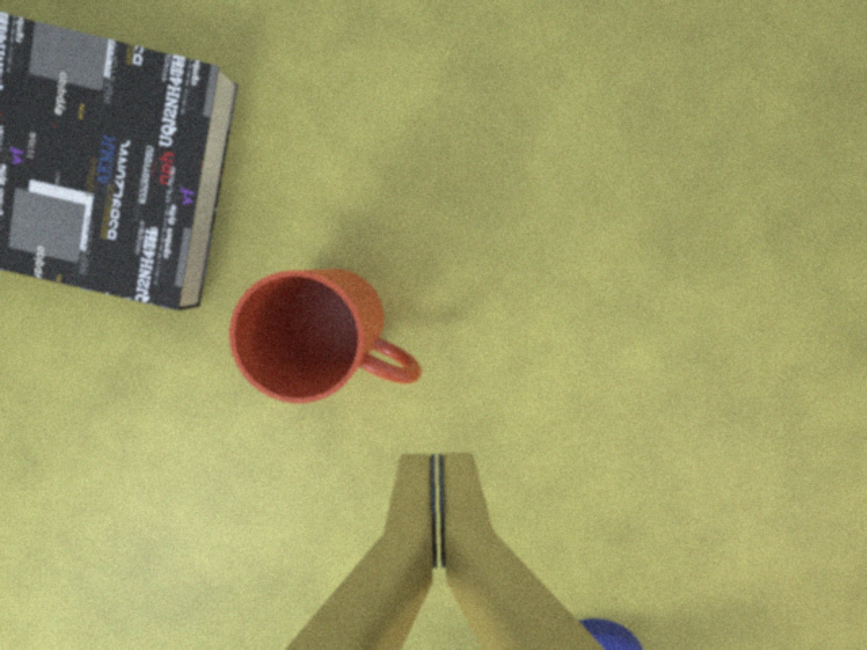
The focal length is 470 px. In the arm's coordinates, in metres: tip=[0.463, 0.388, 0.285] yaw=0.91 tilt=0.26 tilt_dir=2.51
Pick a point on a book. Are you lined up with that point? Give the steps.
Book: pixel (109, 163)
Where the gripper would land: (435, 338)
Error right in the picture ~ -0.214 m
Error up in the picture ~ 0.127 m
Picture right, in the arm's axes = (cos(yaw), sin(yaw)) = (cos(0.91), sin(0.91)) = (0.614, 0.790)
Picture up, in the arm's axes = (-sin(yaw), cos(yaw)) = (-0.790, 0.614)
Move = error right * picture right + error up * picture up = -0.214 * (0.614, 0.790) + 0.127 * (-0.790, 0.614) = (-0.232, -0.091) m
Target = tip + move = (0.463, 0.388) + (-0.232, -0.091) = (0.231, 0.297) m
Length of the move = sqrt((-0.232)**2 + (-0.091)**2) = 0.249 m
Lined up (within 0.02 m)? 0.249 >= 0.02, so no
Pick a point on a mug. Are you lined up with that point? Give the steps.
Mug: pixel (312, 335)
Where the gripper would land: (435, 338)
Error right in the picture ~ -0.093 m
Error up in the picture ~ 0.005 m
Picture right, in the arm's axes = (cos(yaw), sin(yaw)) = (cos(0.91), sin(0.91)) = (0.614, 0.790)
Picture up, in the arm's axes = (-sin(yaw), cos(yaw)) = (-0.790, 0.614)
Move = error right * picture right + error up * picture up = -0.093 * (0.614, 0.790) + 0.005 * (-0.790, 0.614) = (-0.061, -0.070) m
Target = tip + move = (0.463, 0.388) + (-0.061, -0.070) = (0.402, 0.318) m
Length of the move = sqrt((-0.061)**2 + (-0.070)**2) = 0.093 m
Lined up (within 0.02 m)? 0.093 >= 0.02, so no
